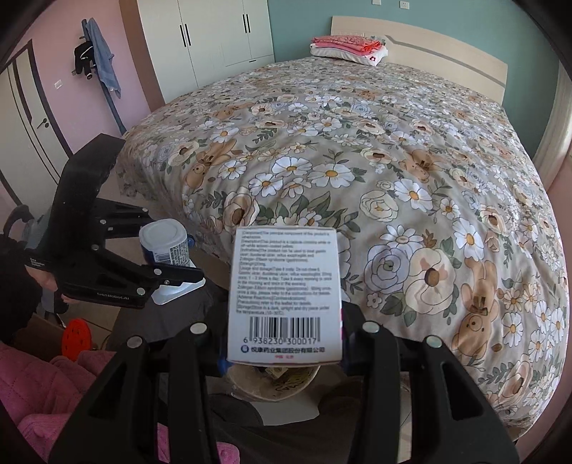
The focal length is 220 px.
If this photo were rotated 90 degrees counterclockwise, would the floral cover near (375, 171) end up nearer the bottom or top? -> top
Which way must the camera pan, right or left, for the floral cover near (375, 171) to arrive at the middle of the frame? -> right
